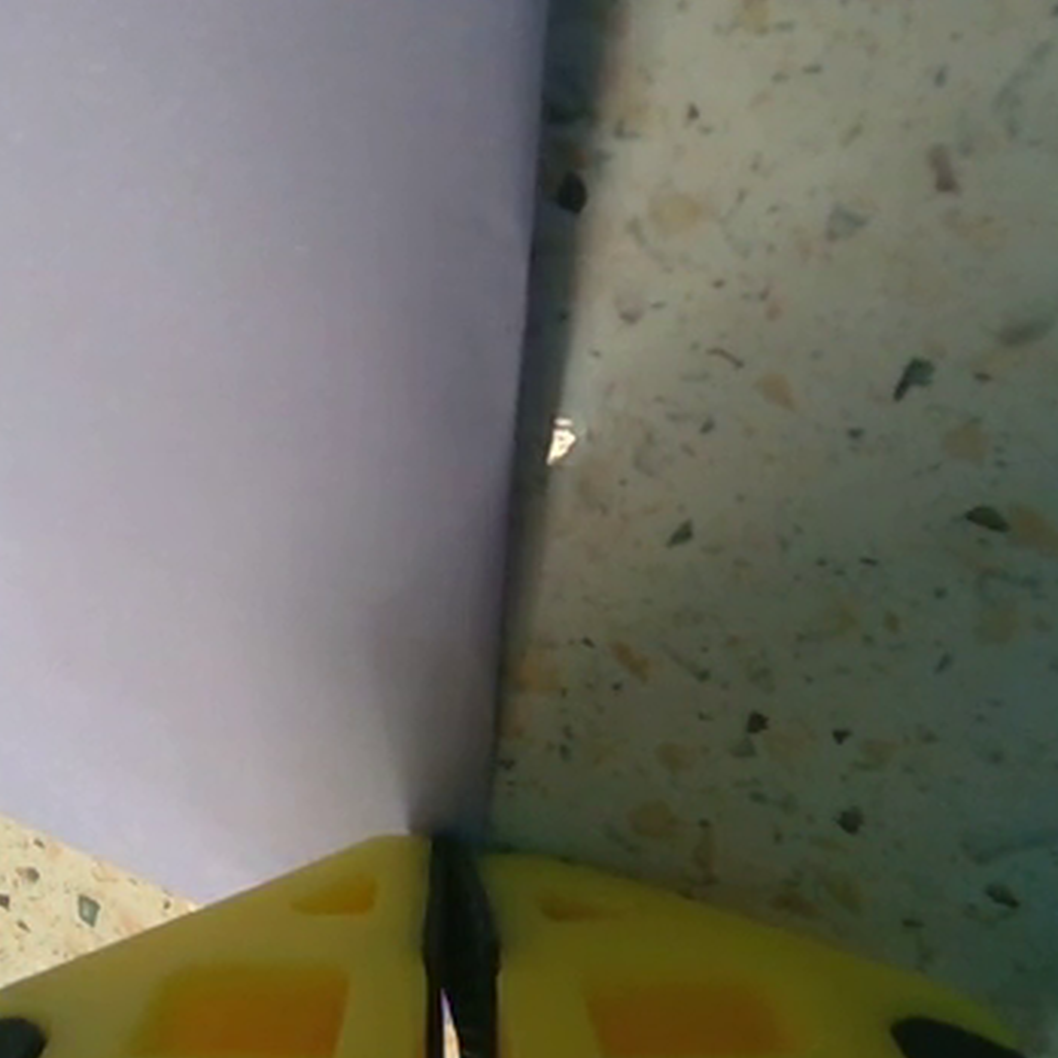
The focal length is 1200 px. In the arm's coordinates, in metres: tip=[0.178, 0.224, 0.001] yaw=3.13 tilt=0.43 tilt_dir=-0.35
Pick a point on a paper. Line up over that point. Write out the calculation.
Paper: pixel (4, 114)
Spot straight below the gripper: (463, 895)
Error right in the picture: about -0.034 m
Error up in the picture: about 0.060 m
Picture right, in the arm's axes = (cos(yaw), sin(yaw)) = (cos(3.13), sin(3.13)) = (-1.000, 0.012)
Picture up, in the arm's axes = (-sin(yaw), cos(yaw)) = (-0.012, -1.000)
Move = error right * picture right + error up * picture up = -0.034 * (-1.000, 0.012) + 0.060 * (-0.012, -1.000) = (0.033, -0.060) m
Target = tip + move = (0.178, 0.224) + (0.033, -0.060) = (0.211, 0.164) m
Length of the move = sqrt(0.033^2 + (-0.060)^2) = 0.068 m
Lined up before the move (within 0.02 m)? 0.068 >= 0.02, so no
